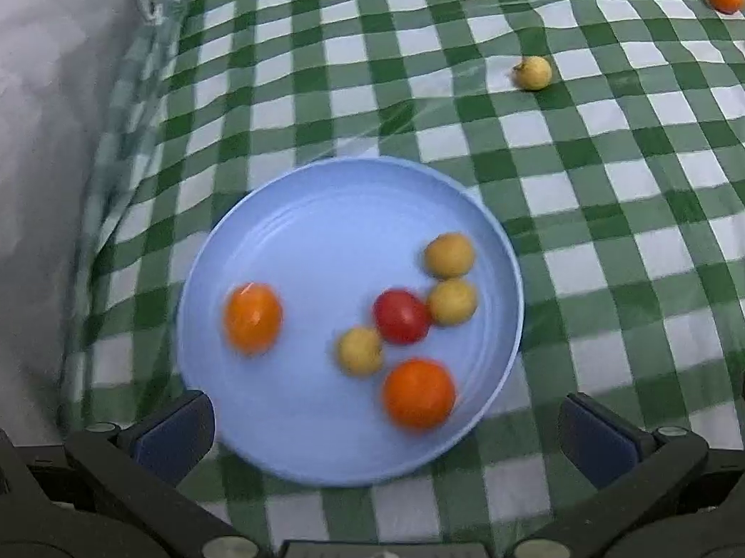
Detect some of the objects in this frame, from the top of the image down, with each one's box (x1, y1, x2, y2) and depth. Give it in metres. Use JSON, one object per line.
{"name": "small yellow-green fruit", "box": [512, 56, 553, 91], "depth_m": 0.361}
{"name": "blue plate", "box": [178, 157, 524, 486], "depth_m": 0.325}
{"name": "small yellow-green fruit", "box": [424, 232, 475, 279], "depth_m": 0.294}
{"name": "small yellow-green fruit", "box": [427, 278, 477, 326], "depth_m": 0.284}
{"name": "orange fruit", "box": [223, 282, 283, 355], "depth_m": 0.284}
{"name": "red cherry tomato", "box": [372, 289, 431, 345], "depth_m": 0.279}
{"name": "small yellow-green fruit", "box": [336, 326, 382, 377], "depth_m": 0.277}
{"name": "orange fruit", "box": [382, 358, 456, 430], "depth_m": 0.256}

